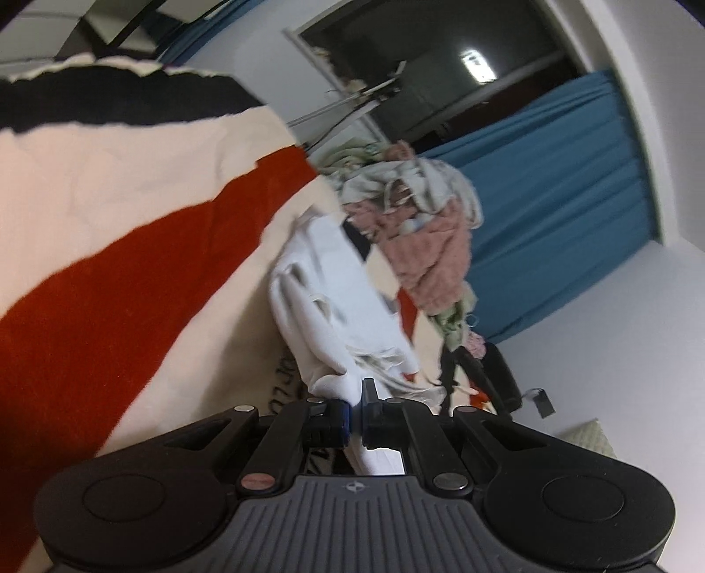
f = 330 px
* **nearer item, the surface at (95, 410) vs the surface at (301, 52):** The surface at (95, 410)
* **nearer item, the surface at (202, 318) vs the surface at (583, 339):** The surface at (202, 318)
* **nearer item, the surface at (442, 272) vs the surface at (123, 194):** The surface at (123, 194)
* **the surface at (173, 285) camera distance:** 21 cm
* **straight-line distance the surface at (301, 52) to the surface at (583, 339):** 238 cm
